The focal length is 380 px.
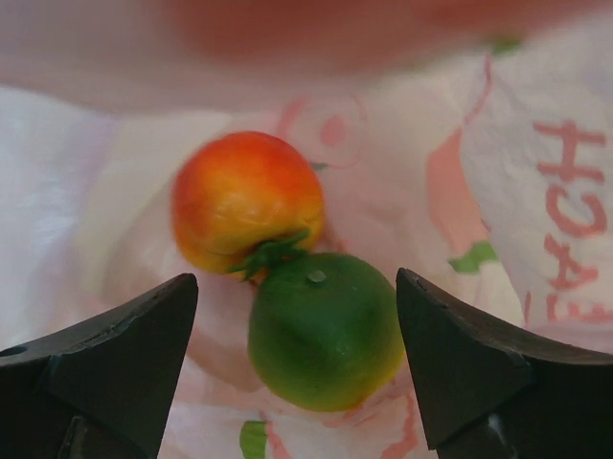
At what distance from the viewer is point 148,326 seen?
0.106 metres

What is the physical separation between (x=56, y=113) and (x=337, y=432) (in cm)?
28.0

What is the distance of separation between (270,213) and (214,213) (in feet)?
0.077

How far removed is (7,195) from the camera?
0.859 feet

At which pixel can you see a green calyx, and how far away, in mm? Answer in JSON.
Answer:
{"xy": [272, 252], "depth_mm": 174}

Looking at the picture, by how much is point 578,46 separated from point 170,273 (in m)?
0.295

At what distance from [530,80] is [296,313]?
0.212m

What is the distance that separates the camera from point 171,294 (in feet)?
0.405

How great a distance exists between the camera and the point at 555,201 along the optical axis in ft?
0.710

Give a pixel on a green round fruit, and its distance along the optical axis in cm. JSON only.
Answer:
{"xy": [326, 330], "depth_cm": 15.0}

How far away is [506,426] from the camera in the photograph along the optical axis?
2.68 inches

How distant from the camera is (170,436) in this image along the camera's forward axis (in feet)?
0.655

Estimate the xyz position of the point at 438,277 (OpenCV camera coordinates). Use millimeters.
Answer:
(73, 26, 213)

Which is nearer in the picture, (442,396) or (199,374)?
(442,396)

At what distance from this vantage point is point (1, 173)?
0.262 metres

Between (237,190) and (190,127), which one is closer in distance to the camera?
(237,190)

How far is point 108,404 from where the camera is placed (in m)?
0.085

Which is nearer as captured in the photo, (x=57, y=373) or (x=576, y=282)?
(x=57, y=373)

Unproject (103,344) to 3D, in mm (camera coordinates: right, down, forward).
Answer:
(-45, 25, 83)
